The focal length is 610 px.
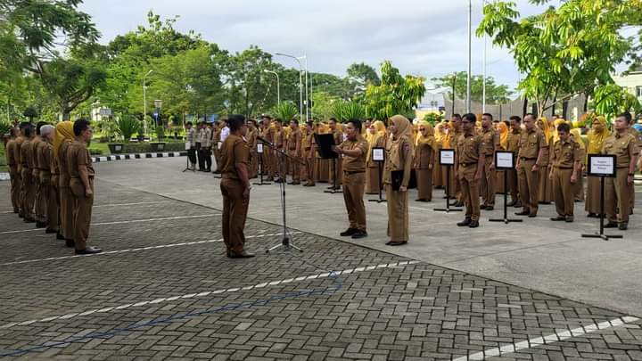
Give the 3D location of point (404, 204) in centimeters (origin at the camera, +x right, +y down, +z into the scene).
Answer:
(122, 35, 894)

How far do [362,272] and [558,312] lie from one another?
2.42 meters

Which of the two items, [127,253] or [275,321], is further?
[127,253]

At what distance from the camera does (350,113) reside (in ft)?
92.7

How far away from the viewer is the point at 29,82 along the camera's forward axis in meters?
28.1

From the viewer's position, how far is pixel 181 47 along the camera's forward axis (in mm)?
69625

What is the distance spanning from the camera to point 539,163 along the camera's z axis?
11.3 meters

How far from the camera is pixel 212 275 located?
24.4 ft

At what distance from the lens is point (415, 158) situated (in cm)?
1463

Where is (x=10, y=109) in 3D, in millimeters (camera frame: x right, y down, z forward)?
(-30031, -6894, 58812)

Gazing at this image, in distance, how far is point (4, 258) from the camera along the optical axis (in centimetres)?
870

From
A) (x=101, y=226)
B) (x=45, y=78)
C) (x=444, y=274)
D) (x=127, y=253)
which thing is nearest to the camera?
(x=444, y=274)

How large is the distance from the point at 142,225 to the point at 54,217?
151 centimetres

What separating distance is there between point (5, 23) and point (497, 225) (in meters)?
21.3

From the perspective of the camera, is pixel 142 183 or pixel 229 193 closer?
pixel 229 193

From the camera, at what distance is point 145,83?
6094cm

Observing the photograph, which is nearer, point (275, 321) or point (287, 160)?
point (275, 321)

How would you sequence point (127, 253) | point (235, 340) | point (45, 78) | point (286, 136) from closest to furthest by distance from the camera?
point (235, 340), point (127, 253), point (286, 136), point (45, 78)

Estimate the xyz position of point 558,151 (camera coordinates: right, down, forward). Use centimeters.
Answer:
(439, -54, 1123)

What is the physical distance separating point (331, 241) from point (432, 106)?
59.1 metres

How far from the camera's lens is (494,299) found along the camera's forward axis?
6211 mm

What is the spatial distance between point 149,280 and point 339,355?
3324 mm

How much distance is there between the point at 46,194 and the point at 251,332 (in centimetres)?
689
